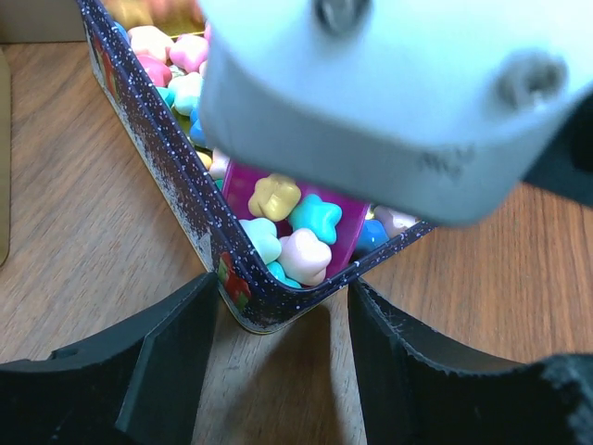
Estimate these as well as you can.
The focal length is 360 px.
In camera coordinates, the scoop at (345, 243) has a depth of 0.145 m.
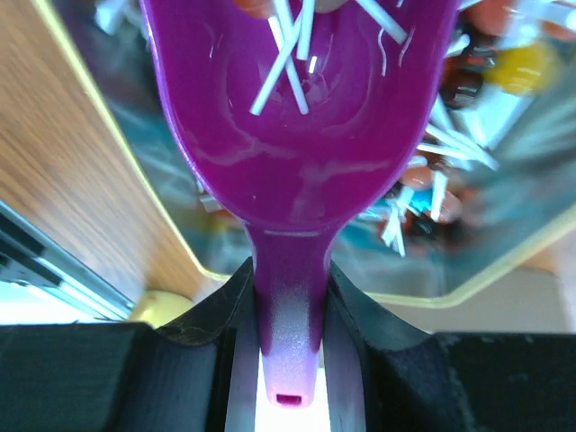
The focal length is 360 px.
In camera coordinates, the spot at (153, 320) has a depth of 0.365 m.
